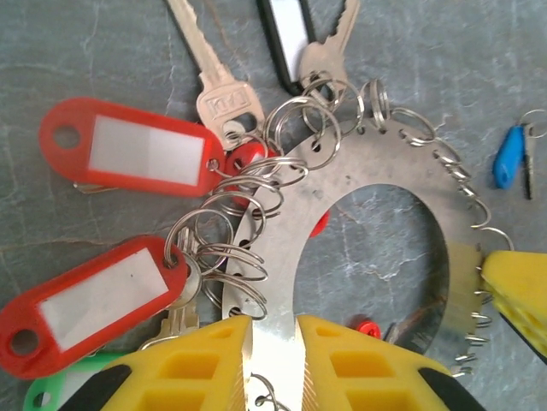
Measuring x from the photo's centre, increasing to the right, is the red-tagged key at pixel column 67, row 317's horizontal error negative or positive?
negative
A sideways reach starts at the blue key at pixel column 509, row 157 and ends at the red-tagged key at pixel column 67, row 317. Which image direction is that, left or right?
left
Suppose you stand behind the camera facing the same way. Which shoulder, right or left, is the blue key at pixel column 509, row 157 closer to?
right
